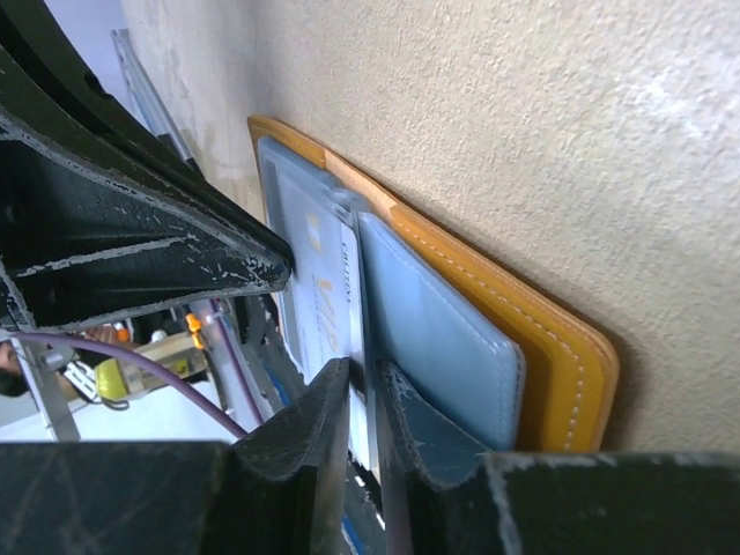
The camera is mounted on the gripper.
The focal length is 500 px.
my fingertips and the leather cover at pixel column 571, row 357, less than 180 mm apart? yes
